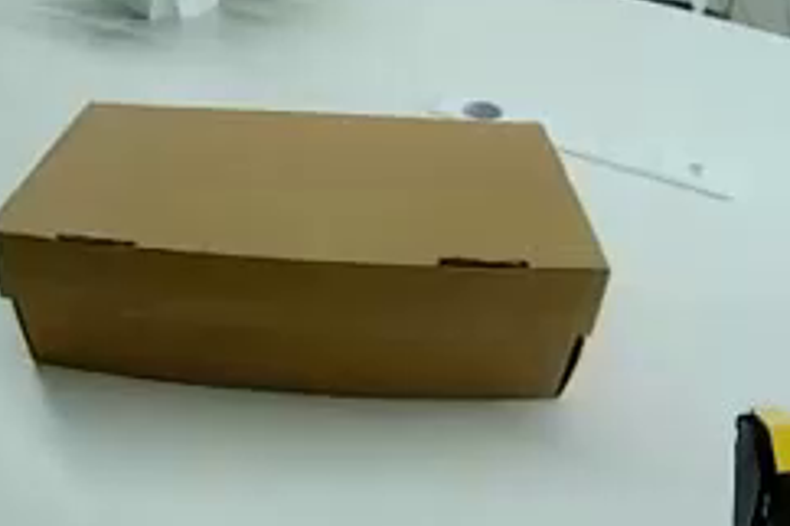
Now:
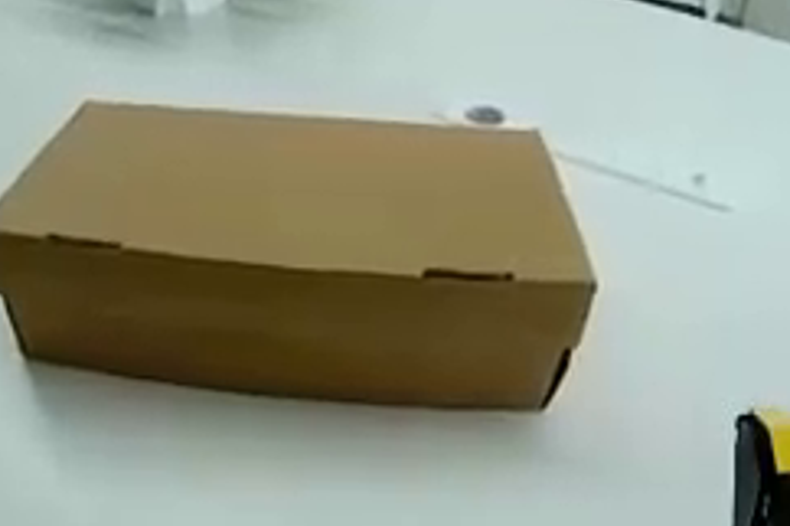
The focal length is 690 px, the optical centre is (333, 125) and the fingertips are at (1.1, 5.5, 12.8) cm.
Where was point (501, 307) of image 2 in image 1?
[515, 295]
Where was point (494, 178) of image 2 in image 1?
[501, 169]
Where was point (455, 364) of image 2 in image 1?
[467, 354]
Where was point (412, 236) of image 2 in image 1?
[424, 227]
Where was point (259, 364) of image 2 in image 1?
[269, 359]
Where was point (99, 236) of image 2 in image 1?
[110, 236]
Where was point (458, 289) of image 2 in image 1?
[473, 277]
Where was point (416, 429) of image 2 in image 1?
[426, 421]
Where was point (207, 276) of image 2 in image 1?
[218, 272]
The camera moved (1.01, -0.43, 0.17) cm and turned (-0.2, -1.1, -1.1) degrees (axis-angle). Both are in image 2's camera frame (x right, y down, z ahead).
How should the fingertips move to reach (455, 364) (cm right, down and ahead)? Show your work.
In image 1: (467, 354)
Lens distortion: small
Corrected for the turn = (467, 354) rotated by (0.2, 1.1, 1.1) degrees = (476, 355)
Disparity in x = 476 - 455 = 21 px
Pixels from centre = 476 - 333 = 143 px
Depth = (focal length * move right - pixels from centre * move ahead) / disparity = (690 * 1.01 - 143 * 0.17) / 21 = (696.9 - 24.31) / 21 = 672.59 / 21 = 32.0 cm
Right of the camera: about 6.0 cm
Down from the camera: about 11.7 cm
From the fingertips = (right, down, depth) - fingertips = (6.0, 11.7, 32.0) - (1.1, 5.5, 12.8) = (4.9, 6.2, 19.2) cm
Between the fingers? no
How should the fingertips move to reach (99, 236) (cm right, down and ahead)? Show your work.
In image 1: (110, 236)
Lens distortion: small
Corrected for the turn = (110, 236) rotated by (0.2, 1.1, 1.1) degrees = (123, 229)
Disparity in x = 123 - 99 = 24 px
Pixels from centre = 123 - 333 = -210 px
Depth = (focal length * move right - pixels from centre * move ahead) / disparity = (690 * 1.01 - (-210) * 0.17) / 24 = (696.9 - (-35.7)) / 24 = 732.6 / 24 = 30.5 cm
Right of the camera: about -10.9 cm
Down from the camera: about 5.2 cm
From the fingertips = (right, down, depth) - fingertips = (-10.9, 5.2, 30.5) - (1.1, 5.5, 12.8) = (-12.0, -0.3, 17.7) cm
Between the fingers? no
